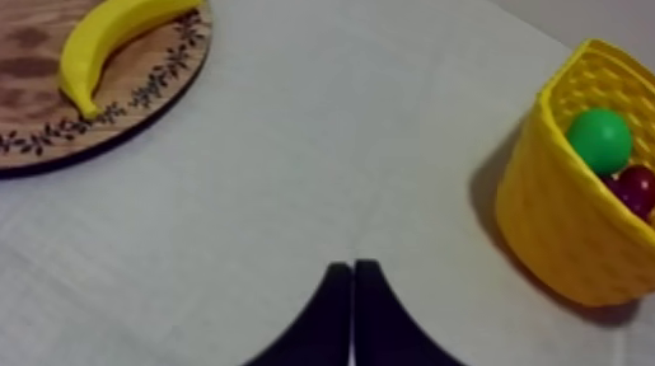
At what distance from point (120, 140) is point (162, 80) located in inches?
2.21

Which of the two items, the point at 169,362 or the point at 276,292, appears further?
the point at 276,292

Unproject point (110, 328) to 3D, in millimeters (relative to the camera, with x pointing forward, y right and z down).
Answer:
(236, -116, 77)

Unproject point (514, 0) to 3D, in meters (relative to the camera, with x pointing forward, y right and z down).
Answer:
(0.566, 0.235, -0.233)

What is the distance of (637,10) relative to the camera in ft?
1.685

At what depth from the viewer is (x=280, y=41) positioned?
410 mm

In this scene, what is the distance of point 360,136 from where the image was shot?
0.369 m

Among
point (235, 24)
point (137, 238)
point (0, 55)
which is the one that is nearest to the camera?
point (137, 238)

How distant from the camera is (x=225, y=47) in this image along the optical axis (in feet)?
1.270

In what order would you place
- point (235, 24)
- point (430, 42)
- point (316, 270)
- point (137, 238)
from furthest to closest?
point (430, 42) → point (235, 24) → point (316, 270) → point (137, 238)

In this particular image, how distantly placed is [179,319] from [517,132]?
33.0 centimetres

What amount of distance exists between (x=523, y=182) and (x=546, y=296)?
0.091 metres

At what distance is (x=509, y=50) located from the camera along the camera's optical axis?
513 millimetres

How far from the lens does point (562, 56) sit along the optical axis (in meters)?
0.552

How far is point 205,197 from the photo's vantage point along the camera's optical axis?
0.301 metres

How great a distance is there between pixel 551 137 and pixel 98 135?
0.278 metres

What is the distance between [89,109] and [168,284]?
127 millimetres

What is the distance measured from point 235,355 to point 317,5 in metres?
0.338

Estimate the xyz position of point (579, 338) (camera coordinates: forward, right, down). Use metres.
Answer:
(0.311, 0.179, 0.115)

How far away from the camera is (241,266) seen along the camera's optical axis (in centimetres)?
28.1

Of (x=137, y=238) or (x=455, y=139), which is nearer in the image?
(x=137, y=238)

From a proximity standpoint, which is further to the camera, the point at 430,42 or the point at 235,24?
the point at 430,42

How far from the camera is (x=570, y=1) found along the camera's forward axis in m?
0.541
